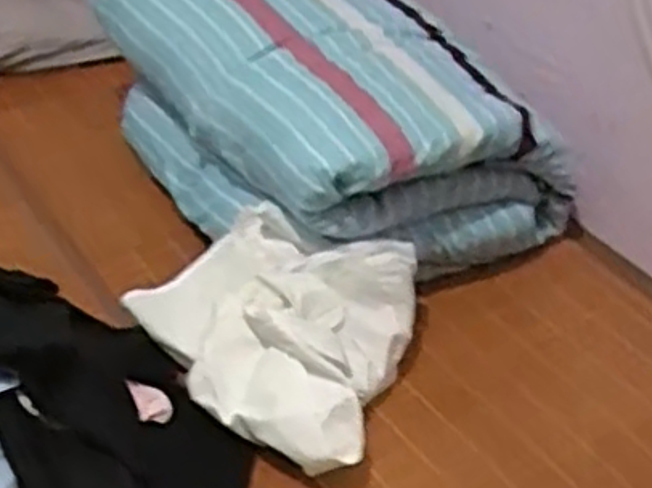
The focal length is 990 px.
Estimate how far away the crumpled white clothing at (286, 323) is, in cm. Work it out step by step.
Endpoints: (131, 290), (382, 393)
Physical size ≈ 34.7 cm
Apparent size = √((382 - 131)² + (393 - 290)²) = 271 px
Depth = focal length · physical size / apparent size = 990 · 34.7 / 271 = 126.8 cm
